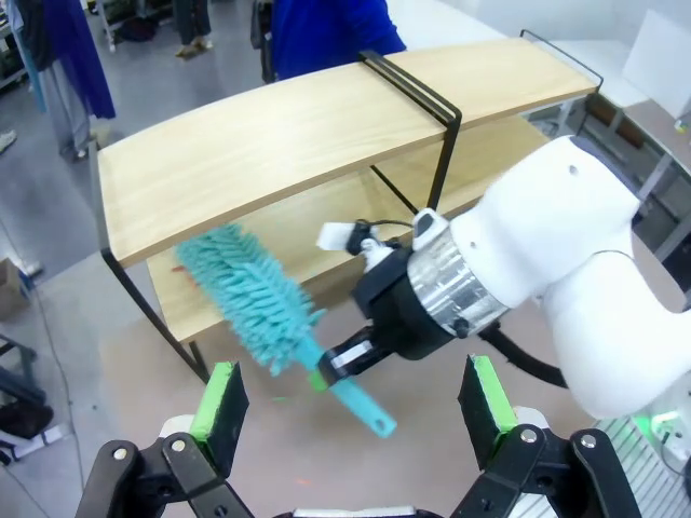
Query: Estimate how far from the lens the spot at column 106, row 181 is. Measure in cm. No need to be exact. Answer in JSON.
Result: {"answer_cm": 39}
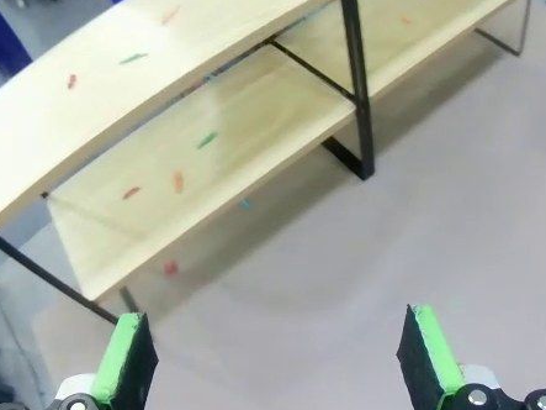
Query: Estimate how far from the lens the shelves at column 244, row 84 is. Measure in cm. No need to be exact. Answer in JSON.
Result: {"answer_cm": 61}
